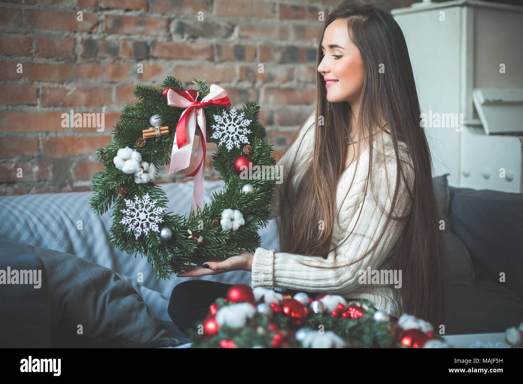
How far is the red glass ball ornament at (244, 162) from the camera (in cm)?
93.1
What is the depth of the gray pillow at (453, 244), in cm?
141.7
